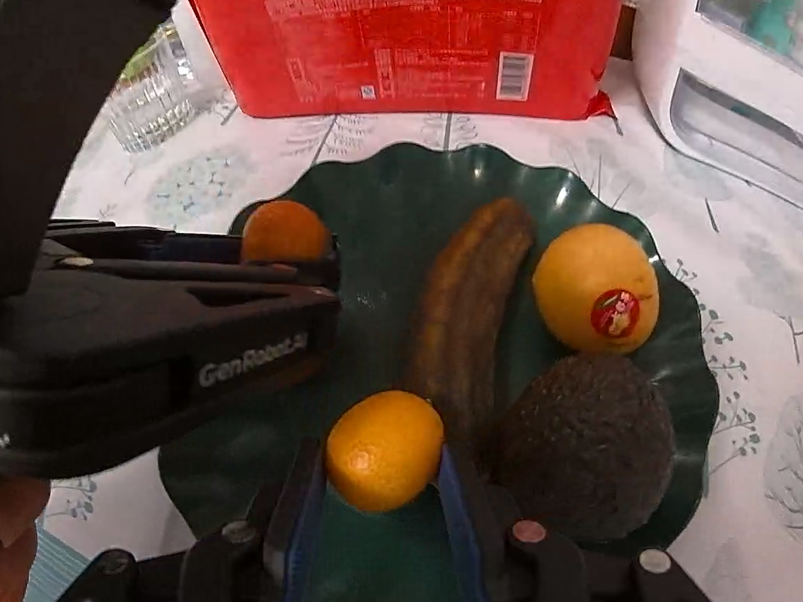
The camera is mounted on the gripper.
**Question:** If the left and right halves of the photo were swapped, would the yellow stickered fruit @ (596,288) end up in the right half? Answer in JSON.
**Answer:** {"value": "no"}

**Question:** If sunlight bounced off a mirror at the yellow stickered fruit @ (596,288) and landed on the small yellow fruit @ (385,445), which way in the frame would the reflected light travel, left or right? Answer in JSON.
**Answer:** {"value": "left"}

